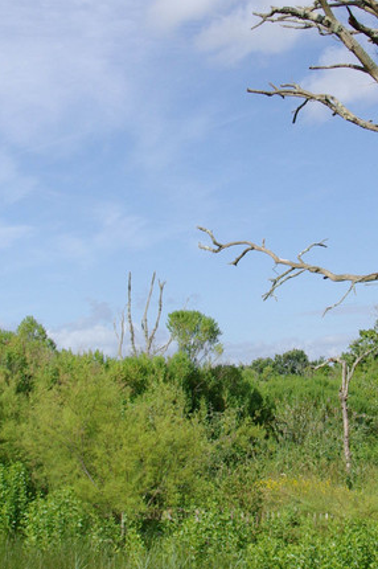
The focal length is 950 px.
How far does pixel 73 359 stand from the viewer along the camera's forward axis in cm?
1823

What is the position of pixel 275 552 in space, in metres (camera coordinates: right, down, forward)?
(0.76, 2.29, 8.50)

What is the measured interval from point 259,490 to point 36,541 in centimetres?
519

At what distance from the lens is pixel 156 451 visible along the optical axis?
1246 centimetres

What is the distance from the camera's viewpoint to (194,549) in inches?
367

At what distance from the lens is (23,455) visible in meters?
13.9

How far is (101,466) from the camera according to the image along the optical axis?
12604 mm

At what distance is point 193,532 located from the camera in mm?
9621

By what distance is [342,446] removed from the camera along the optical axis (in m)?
17.3

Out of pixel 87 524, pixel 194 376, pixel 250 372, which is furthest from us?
pixel 250 372

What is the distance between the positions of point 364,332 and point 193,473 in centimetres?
425

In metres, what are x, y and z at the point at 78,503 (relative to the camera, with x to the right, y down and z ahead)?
(-1.28, 2.56, 11.88)

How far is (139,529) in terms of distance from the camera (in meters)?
12.8

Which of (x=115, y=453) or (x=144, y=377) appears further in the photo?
(x=144, y=377)

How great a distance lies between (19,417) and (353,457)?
239 inches

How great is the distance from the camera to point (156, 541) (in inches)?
431

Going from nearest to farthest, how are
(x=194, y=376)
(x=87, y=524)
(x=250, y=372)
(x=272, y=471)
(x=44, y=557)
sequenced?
1. (x=44, y=557)
2. (x=87, y=524)
3. (x=272, y=471)
4. (x=194, y=376)
5. (x=250, y=372)

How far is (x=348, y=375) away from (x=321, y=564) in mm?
7959

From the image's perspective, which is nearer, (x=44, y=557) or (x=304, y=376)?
(x=44, y=557)

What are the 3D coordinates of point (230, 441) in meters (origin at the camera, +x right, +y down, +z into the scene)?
(0.74, 2.66, 16.79)

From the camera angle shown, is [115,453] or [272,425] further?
[272,425]

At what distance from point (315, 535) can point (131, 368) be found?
28.2ft

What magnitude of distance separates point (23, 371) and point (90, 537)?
7.45 meters
